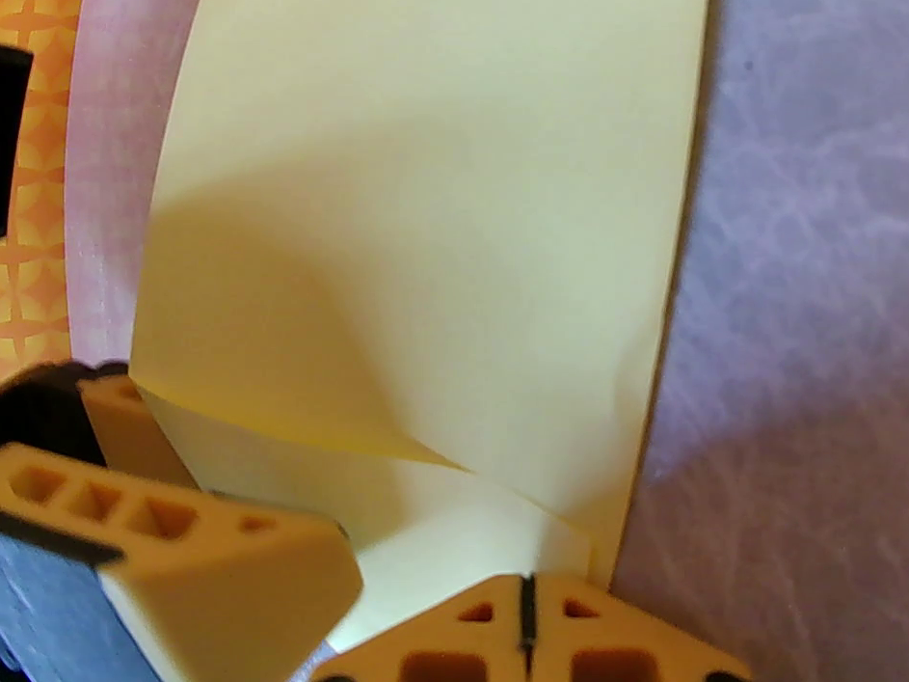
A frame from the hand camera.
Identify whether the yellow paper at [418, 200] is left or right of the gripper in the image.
I'd say left.
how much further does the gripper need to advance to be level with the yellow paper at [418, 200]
The yellow paper at [418, 200] is 0.030 m ahead.
